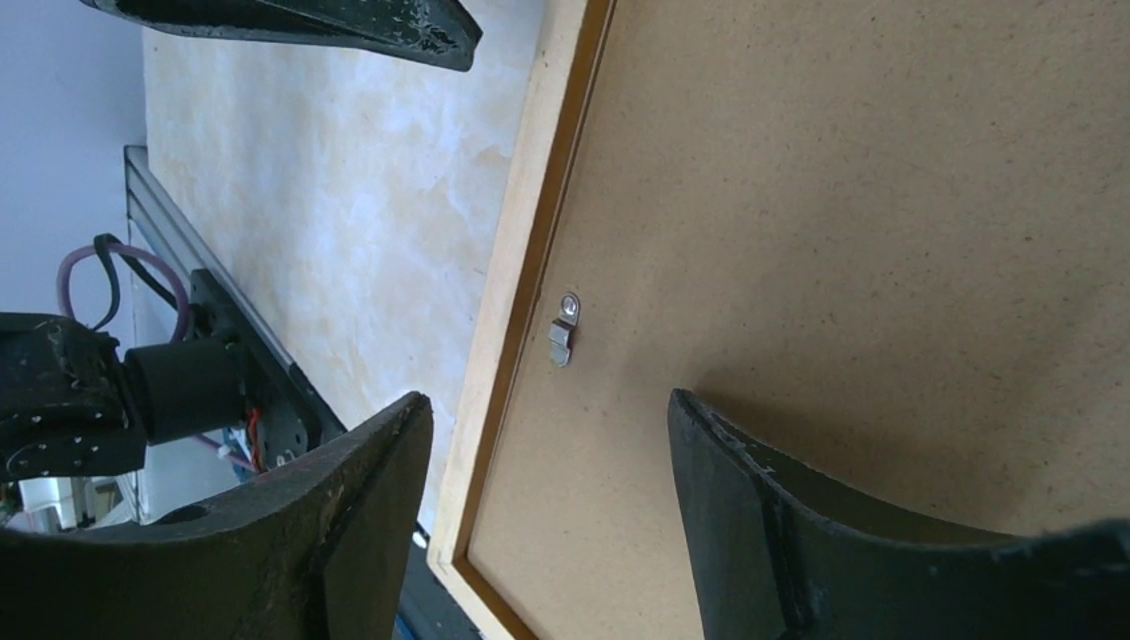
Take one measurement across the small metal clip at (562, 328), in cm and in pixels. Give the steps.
Physical span ≈ 2.2 cm
Edge pixels: (555, 362), (570, 293)
Apparent span = √((570 − 555)² + (362 − 293)²) = 71 px
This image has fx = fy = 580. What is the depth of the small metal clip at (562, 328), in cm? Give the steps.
Depth = focal length × physical span / apparent span = 580 × 2.2 / 71 = 18.0 cm
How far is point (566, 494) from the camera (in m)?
0.187
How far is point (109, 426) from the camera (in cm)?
31.3
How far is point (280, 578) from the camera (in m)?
0.068
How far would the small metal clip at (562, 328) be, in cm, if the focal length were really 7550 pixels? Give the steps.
Depth = focal length × physical span / apparent span = 7550 × 2.2 / 71 = 233.9 cm
